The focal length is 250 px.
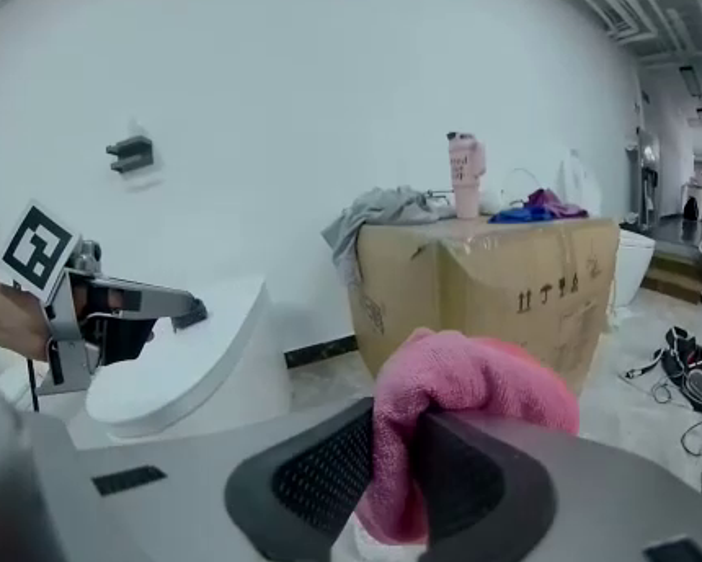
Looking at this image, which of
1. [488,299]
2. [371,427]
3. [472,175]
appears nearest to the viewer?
[371,427]

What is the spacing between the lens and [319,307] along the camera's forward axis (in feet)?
3.723

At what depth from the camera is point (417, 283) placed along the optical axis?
1.264 ft

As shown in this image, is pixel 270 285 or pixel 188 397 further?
pixel 270 285

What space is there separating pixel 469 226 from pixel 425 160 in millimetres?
764

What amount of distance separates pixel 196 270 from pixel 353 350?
80.4 centimetres

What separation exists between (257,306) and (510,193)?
1.391m

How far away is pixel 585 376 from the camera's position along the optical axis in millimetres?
502

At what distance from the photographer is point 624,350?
685 mm

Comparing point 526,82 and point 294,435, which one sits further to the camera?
point 526,82

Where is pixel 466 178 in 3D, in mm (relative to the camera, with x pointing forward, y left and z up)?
(654, -335, 311)

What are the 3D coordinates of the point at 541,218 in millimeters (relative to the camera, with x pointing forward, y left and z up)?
(423, -402, 140)

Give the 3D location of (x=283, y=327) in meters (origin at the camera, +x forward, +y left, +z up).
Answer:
(1.122, 0.312, -0.210)

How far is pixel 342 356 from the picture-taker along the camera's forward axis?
1.205m

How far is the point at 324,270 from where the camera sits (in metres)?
1.093

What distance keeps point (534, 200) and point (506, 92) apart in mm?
1121

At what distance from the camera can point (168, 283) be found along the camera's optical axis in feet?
3.147

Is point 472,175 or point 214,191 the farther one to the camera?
point 214,191

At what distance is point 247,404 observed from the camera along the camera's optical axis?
565mm

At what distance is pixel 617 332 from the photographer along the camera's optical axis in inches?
31.45

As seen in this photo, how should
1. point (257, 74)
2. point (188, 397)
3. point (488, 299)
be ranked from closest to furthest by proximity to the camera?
point (488, 299), point (188, 397), point (257, 74)

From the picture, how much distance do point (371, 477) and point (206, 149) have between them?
114.0 cm

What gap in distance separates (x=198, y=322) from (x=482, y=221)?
29.84 inches
